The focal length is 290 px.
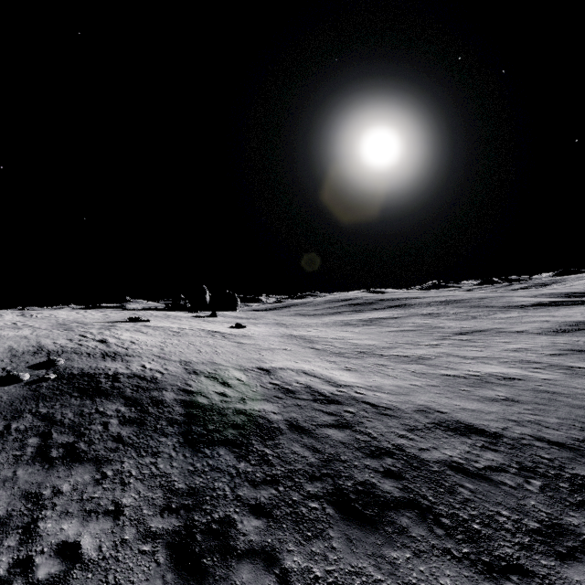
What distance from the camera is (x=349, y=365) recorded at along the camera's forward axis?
2066 centimetres

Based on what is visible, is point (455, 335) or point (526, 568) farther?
point (455, 335)

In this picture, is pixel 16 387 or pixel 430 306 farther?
pixel 430 306

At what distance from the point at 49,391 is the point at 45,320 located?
75.5 ft

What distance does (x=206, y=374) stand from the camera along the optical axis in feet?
54.5

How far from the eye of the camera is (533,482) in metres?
8.66

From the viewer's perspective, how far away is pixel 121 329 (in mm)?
26609

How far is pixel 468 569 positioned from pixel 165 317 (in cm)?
4771

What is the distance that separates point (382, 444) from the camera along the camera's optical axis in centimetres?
1055

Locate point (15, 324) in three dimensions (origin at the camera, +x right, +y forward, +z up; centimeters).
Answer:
(-2390, 2520, -272)

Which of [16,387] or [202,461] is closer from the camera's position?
[202,461]

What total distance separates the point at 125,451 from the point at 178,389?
4.61m

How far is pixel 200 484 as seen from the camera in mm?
8523

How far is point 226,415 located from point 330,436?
444 centimetres

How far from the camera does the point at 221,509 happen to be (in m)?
7.71

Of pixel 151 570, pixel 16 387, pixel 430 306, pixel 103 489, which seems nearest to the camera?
pixel 151 570

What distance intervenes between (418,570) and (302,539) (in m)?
2.55

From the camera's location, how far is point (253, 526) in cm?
723

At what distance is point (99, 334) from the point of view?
2242 cm

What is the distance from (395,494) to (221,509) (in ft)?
15.8

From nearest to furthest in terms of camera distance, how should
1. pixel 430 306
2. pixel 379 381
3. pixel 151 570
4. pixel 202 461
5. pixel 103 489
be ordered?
pixel 151 570
pixel 103 489
pixel 202 461
pixel 379 381
pixel 430 306

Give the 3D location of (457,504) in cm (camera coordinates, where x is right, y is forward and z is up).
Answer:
(447, 793, -573)

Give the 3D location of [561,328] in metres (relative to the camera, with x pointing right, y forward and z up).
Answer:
(28.26, 30.70, -3.79)
